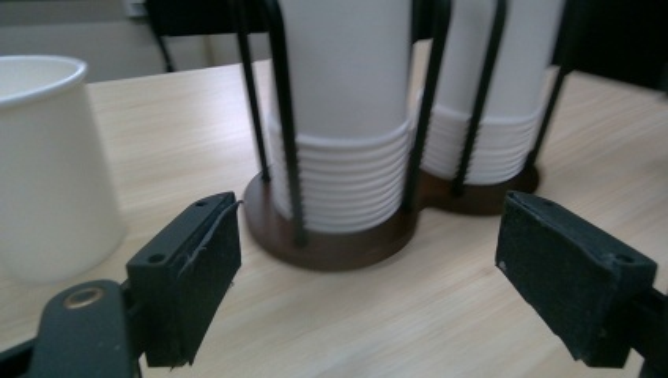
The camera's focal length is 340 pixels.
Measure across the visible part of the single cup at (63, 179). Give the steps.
Real size ≈ 10.7 cm
Edge pixels: (63, 57), (63, 279)
Size in the image = 279 - 57 = 222 px
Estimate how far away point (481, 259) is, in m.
0.179
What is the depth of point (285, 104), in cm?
13.3
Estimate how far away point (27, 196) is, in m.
0.138
